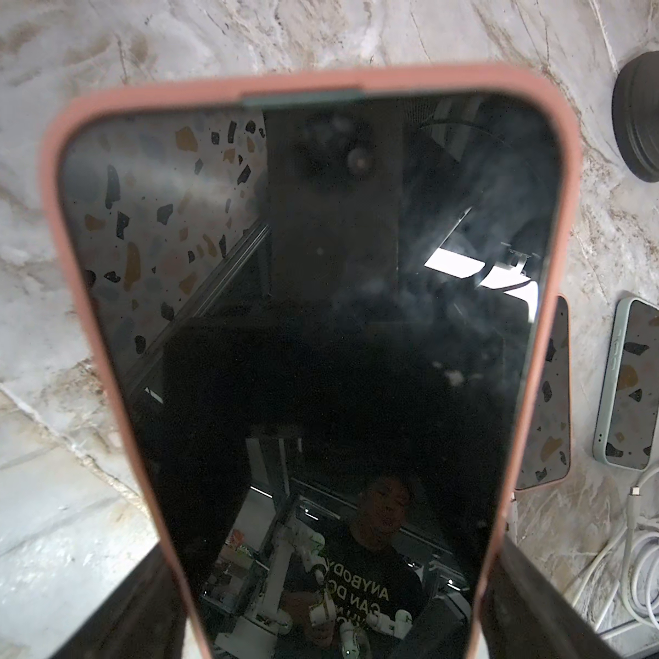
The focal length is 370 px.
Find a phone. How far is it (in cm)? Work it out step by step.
Position in the image: (629, 408)
Edges: (619, 466), (646, 302)
Span in pixels = √((646 - 619)² + (466 - 302)²) = 166 px
True span ≈ 14.8 cm
Distance from the camera = focal length · true span / span in pixels = 370 · 14.8 / 166 = 33.0 cm
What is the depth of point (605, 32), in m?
0.34
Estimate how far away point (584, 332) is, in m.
0.34
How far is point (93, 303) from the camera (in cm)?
6.0
